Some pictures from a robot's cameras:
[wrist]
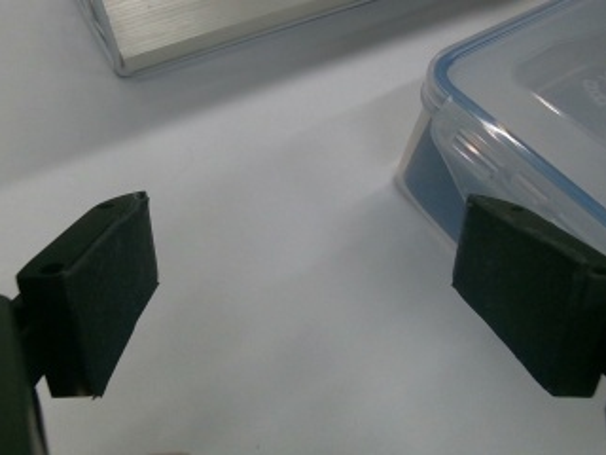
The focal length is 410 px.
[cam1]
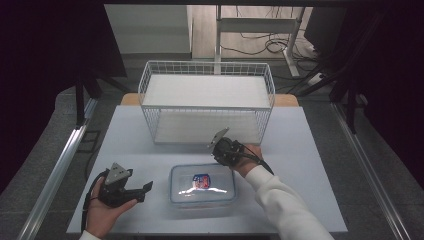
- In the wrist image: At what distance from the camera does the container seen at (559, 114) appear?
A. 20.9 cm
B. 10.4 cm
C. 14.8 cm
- C
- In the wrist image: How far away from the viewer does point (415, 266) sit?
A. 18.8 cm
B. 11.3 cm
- A
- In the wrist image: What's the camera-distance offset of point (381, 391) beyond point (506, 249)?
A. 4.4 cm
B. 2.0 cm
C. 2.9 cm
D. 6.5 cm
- D
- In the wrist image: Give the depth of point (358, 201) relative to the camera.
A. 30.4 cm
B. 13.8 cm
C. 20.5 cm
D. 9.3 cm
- C
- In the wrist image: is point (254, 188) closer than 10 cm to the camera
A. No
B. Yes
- A
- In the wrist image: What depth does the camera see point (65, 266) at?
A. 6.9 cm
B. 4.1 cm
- A
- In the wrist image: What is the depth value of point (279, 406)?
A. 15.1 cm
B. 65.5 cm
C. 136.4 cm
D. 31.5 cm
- A
